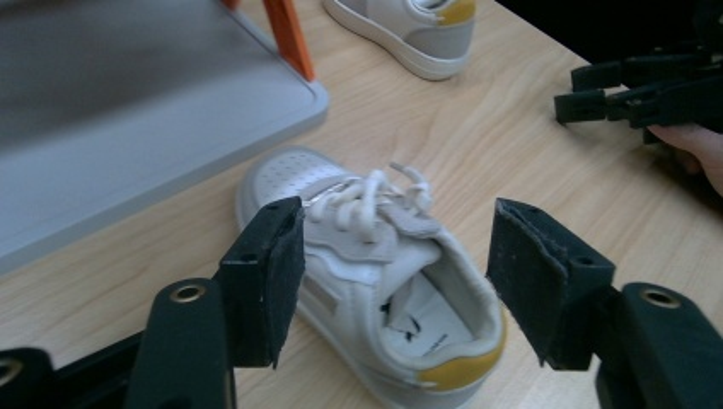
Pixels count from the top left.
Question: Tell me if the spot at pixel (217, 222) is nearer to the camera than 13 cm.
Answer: No

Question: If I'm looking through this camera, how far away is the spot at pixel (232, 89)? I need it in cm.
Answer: 26.4 cm

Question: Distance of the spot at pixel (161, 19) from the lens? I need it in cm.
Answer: 29.4 cm

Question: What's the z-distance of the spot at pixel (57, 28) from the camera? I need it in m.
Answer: 0.267 m

